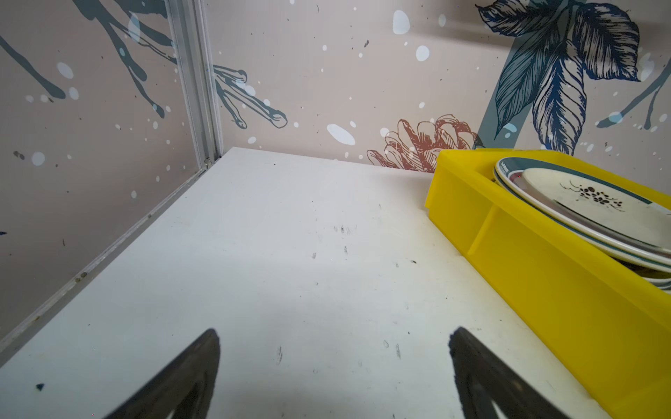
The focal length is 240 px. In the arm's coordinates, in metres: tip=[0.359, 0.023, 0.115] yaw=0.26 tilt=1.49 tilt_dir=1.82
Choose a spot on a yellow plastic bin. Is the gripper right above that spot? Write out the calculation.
Yellow plastic bin: at (592, 310)
Going straight down, the gripper lands: below the image
Error right in the image ≈ 0.207 m
Error up in the image ≈ 0.058 m
Image right, in the arm's axes = (cos(yaw), sin(yaw)) = (cos(0.26), sin(0.26)) = (0.966, 0.257)
Image up, in the arm's axes = (-sin(yaw), cos(yaw)) = (-0.257, 0.966)
Move = error right × image right + error up × image up = 0.207 × (0.966, 0.257) + 0.058 × (-0.257, 0.966) = (0.185, 0.109) m
Goal = tip + move = (0.359, 0.023) + (0.185, 0.109) = (0.544, 0.132) m
Distance to move = √(0.185² + 0.109²) = 0.215 m
Lined up (within 0.02 m)? 0.215 ≥ 0.02, so no
